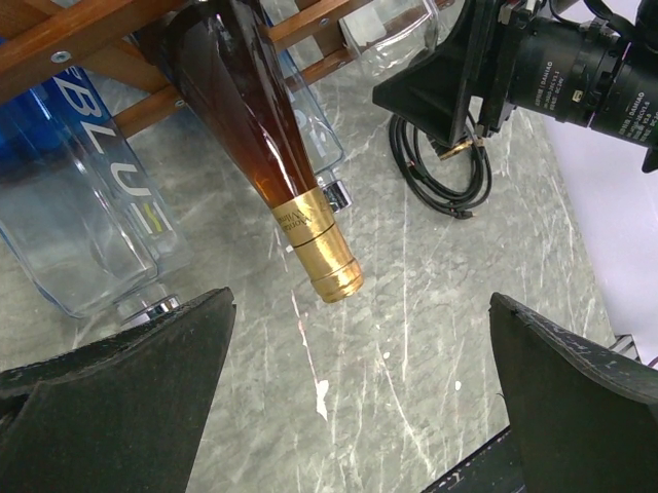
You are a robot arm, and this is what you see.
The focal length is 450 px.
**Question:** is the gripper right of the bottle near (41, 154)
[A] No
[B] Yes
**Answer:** B

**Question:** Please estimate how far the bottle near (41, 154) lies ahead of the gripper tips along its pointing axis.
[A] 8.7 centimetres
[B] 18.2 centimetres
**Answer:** A

